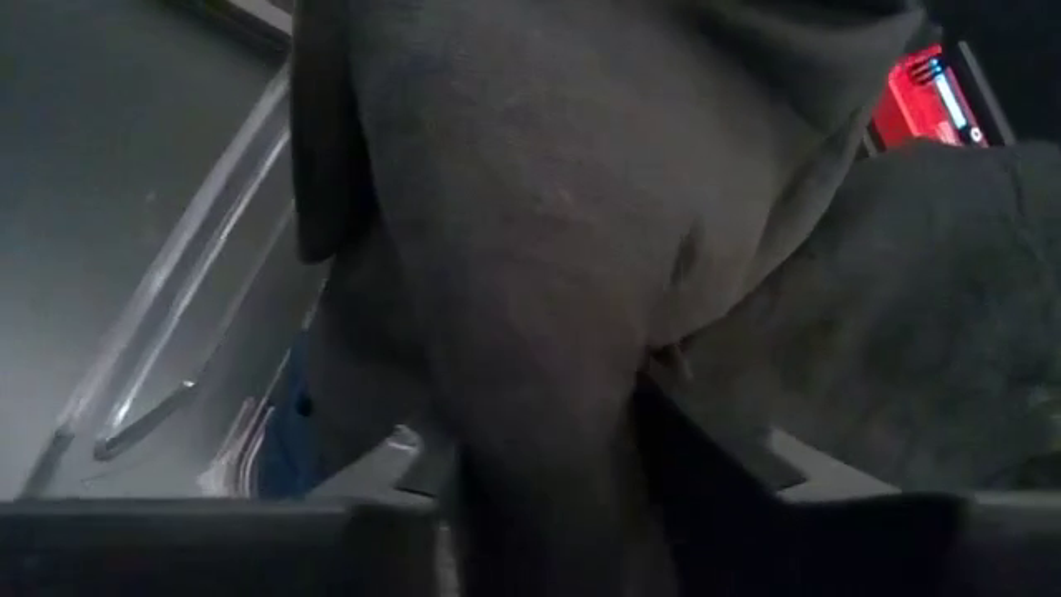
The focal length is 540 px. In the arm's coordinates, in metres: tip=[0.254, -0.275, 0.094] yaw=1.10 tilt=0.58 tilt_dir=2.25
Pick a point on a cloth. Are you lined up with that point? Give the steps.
Cloth: at (547, 433)
Spot straight below the gripper: (579, 384)
Gap right in the image: about -0.014 m
Gap up in the image: about -0.007 m
Image right, in the arm's axes = (cos(yaw), sin(yaw)) = (cos(1.10), sin(1.10)) = (0.454, 0.891)
Image up, in the arm's axes = (-sin(yaw), cos(yaw)) = (-0.891, 0.454)
Move = gap right * image right + gap up * image up = -0.014 * (0.454, 0.891) + (-0.007) * (-0.891, 0.454) = (0.000, -0.016) m
Goal = tip + move = (0.254, -0.275) + (0.000, -0.016) = (0.254, -0.291) m
Distance to move = sqrt(0.000^2 + (-0.016)^2) = 0.016 m
Lined up (within 0.02 m)? 0.016 < 0.02, so yes
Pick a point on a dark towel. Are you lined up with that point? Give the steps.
Dark towel: at (531, 249)
Spot straight below the gripper: (579, 384)
Gap right in the image: about -0.017 m
Gap up in the image: about 0.020 m
Image right, in the arm's axes = (cos(yaw), sin(yaw)) = (cos(1.10), sin(1.10)) = (0.454, 0.891)
Image up, in the arm's axes = (-sin(yaw), cos(yaw)) = (-0.891, 0.454)
Move = gap right * image right + gap up * image up = -0.017 * (0.454, 0.891) + 0.020 * (-0.891, 0.454) = (-0.026, -0.006) m
Goal = tip + move = (0.254, -0.275) + (-0.026, -0.006) = (0.228, -0.281) m
Distance to move = sqrt((-0.026)^2 + (-0.006)^2) = 0.027 m
Lined up (within 0.02 m)? 0.027 >= 0.02, so no
